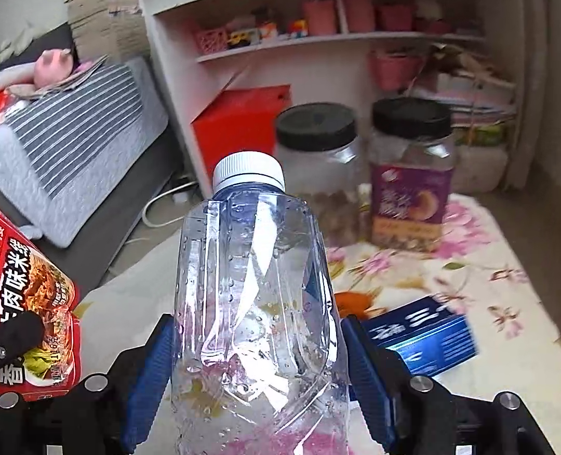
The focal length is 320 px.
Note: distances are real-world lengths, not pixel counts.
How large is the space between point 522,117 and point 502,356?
77.9 centimetres

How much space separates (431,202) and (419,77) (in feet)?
2.203

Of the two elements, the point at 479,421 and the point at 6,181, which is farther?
the point at 6,181

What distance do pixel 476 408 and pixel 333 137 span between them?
0.926 ft

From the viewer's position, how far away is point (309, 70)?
1.091 m

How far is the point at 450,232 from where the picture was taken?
383 millimetres

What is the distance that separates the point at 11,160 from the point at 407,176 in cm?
71.3

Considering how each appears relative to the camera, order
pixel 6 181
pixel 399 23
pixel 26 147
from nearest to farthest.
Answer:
pixel 6 181 → pixel 26 147 → pixel 399 23

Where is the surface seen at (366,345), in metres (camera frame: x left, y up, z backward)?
(-0.028, -0.038, -0.096)

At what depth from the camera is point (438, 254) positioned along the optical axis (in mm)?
357

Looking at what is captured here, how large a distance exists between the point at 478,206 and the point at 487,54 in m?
0.744

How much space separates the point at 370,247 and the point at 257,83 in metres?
0.958

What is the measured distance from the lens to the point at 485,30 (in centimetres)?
73.0

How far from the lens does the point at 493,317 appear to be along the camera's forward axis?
27.4cm

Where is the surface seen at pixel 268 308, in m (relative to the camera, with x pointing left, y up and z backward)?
(0.004, -0.027, -0.103)

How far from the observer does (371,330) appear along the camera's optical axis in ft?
0.878

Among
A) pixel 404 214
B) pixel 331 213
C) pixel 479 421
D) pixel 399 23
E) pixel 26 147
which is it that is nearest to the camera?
pixel 479 421

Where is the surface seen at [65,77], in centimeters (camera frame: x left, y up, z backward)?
(56.2, 41.2, -64.0)

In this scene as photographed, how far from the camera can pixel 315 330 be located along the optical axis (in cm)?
10.3

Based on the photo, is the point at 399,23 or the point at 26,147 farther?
the point at 399,23

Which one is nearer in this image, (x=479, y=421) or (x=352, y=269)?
(x=479, y=421)

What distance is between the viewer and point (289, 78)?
3.662 ft

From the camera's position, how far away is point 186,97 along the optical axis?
0.866m
